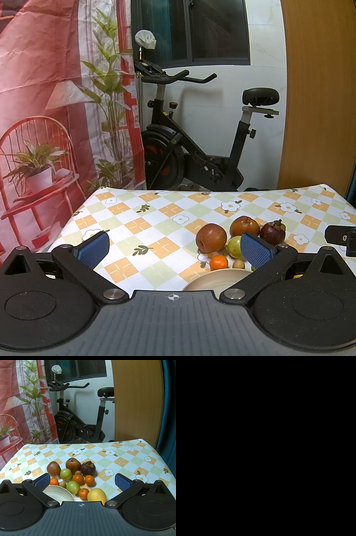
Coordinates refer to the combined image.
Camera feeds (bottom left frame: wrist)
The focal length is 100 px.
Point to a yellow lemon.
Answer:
[97,495]

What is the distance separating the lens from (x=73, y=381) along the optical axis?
1.184 meters

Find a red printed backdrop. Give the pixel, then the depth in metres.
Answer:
(1, 407), 0.613 metres

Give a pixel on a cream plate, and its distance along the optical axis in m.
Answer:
(59, 494), 0.314 m

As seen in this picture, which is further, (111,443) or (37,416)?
(37,416)

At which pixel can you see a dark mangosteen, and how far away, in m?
[88, 468], 0.366 m

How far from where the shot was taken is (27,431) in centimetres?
93.4

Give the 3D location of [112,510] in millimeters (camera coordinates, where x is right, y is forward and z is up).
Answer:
(15, 50, -37)

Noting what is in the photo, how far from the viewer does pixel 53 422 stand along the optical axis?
120.6 centimetres

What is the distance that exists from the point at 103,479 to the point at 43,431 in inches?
39.16

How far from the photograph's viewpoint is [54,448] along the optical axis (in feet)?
1.941

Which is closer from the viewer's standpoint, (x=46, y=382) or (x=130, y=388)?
(x=130, y=388)

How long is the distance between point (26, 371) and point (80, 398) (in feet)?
2.643

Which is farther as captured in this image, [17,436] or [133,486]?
[17,436]

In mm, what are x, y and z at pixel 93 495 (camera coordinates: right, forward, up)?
(17, 265, -133)

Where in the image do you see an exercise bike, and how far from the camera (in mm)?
(77, 425), 1195 mm

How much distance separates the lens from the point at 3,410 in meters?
0.636

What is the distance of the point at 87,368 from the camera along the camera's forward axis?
1.118 metres

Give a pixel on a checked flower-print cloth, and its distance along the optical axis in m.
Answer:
(120, 460), 0.462 m

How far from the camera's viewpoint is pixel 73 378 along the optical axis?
50.39 inches

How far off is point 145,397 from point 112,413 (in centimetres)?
73.7

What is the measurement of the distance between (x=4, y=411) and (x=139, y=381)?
1076 millimetres

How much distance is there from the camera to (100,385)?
1.073 m
